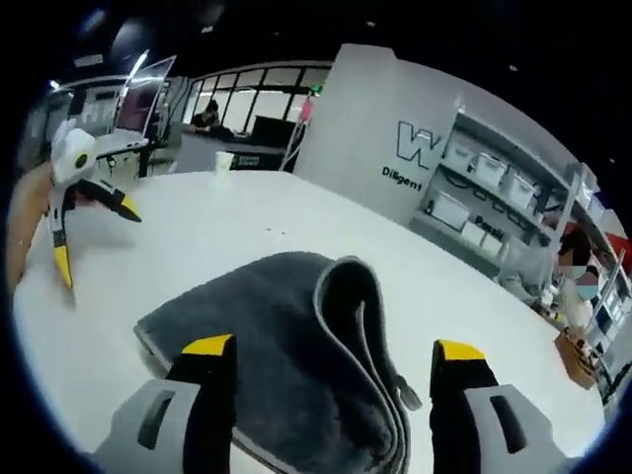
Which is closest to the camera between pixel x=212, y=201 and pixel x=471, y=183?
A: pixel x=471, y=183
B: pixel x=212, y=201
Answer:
B
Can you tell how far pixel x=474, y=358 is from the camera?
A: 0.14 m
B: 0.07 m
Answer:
B
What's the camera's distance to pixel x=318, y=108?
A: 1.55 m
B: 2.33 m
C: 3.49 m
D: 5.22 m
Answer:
B
